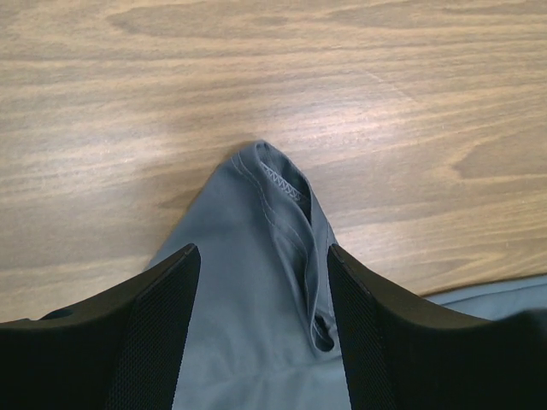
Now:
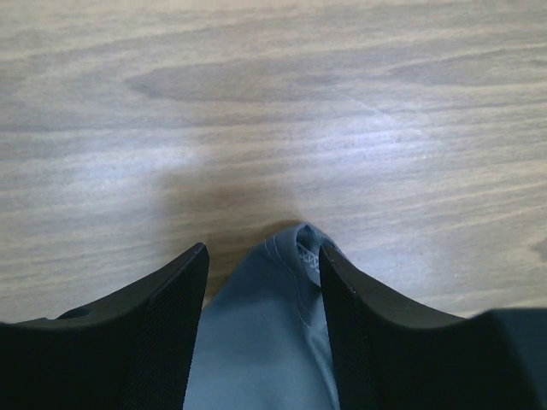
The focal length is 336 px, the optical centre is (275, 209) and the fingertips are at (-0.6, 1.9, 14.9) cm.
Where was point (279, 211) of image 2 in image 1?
[243, 132]
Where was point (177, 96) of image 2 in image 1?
[152, 32]
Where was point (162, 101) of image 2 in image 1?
[140, 36]
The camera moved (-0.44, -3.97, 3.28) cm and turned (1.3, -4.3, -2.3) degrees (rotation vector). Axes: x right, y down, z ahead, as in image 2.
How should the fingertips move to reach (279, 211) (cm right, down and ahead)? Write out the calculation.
Same point in image 1: (243, 132)
Lens distortion: small
Without the rotation = (243, 132) rotated by (-1.3, 4.3, 2.3) degrees = (271, 140)
Shift in y = 140 - 211 = -71 px
Pixels from centre = 140 - 209 = -69 px
Depth = (focal length * move down - pixels from centre * move ahead) / shift = (336 * (-3.97) - (-69) * 3.28) / (-71) = (-1333.92 - (-226.32)) / (-71) = -1107.6 / (-71) = 15.6 cm
Right of the camera = (x - centre x) * depth / focal length = (279 - 275) * 15.6 / 336 = 0.2 cm
Down from the camera = (y - centre y) * depth / focal length = (211 - 209) * 15.6 / 336 = 0.1 cm
Offset = (right, down, depth) - fingertips = (0.2, 0.1, 15.6) - (-0.6, 1.9, 14.9) = (0.8, -1.8, 0.7) cm
Between the fingers? no
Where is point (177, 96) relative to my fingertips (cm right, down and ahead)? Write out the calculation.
Same point in image 1: (152, 32)
Lens distortion: small
Without the rotation = (152, 32) rotated by (-1.3, 4.3, 2.3) degrees = (188, 41)
Shift in y = 41 - 96 = -55 px
Pixels from centre = 41 - 209 = -168 px
Depth = (focal length * move down - pixels from centre * move ahead) / shift = (336 * (-3.97) - (-168) * 3.28) / (-55) = (-1333.92 - (-551.04)) / (-55) = -782.88 / (-55) = 14.2 cm
Right of the camera = (x - centre x) * depth / focal length = (177 - 275) * 14.2 / 336 = -4.1 cm
Down from the camera = (y - centre y) * depth / focal length = (96 - 209) * 14.2 / 336 = -4.8 cm
Offset = (right, down, depth) - fingertips = (-4.1, -4.8, 14.2) - (-0.6, 1.9, 14.9) = (-3.5, -6.7, -0.7) cm
Between the fingers? no
